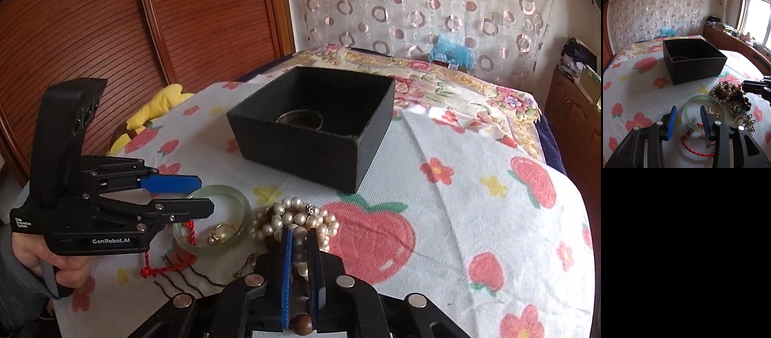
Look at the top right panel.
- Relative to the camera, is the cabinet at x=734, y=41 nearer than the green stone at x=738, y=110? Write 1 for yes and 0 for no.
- 0
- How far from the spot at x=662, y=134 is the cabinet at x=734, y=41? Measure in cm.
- 161.7 cm
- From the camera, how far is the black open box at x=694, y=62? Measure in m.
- 0.135 m
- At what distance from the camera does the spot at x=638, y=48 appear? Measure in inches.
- 35.0 in
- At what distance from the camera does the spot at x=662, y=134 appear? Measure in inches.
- 2.4 in
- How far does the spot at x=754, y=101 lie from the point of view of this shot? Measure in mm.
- 153 mm
